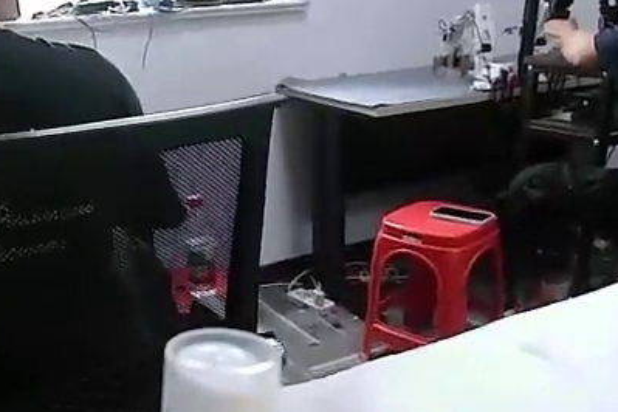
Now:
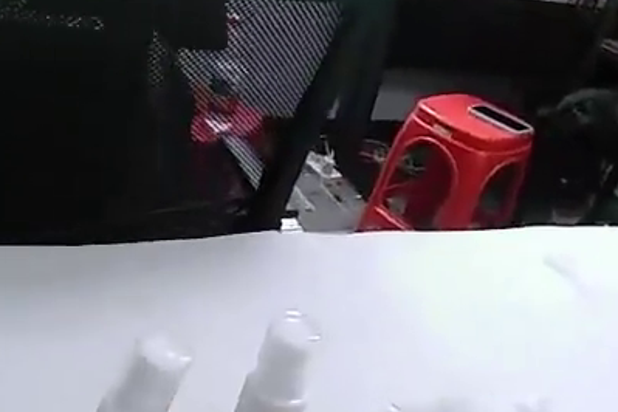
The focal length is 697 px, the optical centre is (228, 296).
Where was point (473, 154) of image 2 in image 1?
[447, 252]
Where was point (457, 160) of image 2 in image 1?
[435, 262]
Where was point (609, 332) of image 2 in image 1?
[597, 402]
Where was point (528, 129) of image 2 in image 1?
[491, 216]
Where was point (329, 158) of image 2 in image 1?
[317, 290]
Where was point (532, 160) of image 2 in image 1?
[503, 242]
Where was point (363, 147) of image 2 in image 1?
[347, 272]
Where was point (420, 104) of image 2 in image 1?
[384, 221]
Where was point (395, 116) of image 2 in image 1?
[368, 236]
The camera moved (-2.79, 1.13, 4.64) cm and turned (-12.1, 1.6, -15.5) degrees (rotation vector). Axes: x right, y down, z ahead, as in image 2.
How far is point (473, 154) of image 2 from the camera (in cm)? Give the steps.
Match in image 1: (447, 252)
Lens distortion: small
Corrected for the turn = (447, 252) rotated by (12.1, -1.6, 15.5) degrees = (455, 163)
Parallax in x = 455 - 473 = -18 px
Pixels from centre = 455 - 228 = 227 px
Depth = (focal length · move right - pixels from centre · move ahead) / parallax = (697 · (-2.79) - 227 · 4.64) / (-18) = (-1944.63 - 1053.28) / (-18) = -2997.91 / (-18) = 166.6 cm
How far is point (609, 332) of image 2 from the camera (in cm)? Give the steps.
Match in image 1: (597, 402)
Lens distortion: small
Corrected for the turn = (597, 402) rotated by (12.1, -1.6, 15.5) degrees = (544, 344)
Parallax in x = 544 - 609 = -65 px
Pixels from centre = 544 - 228 = 316 px
Depth = (focal length · move right - pixels from centre · move ahead) / parallax = (697 · (-2.79) - 316 · 4.64) / (-65) = (-1944.63 - 1466.24) / (-65) = -3410.87 / (-65) = 52.5 cm
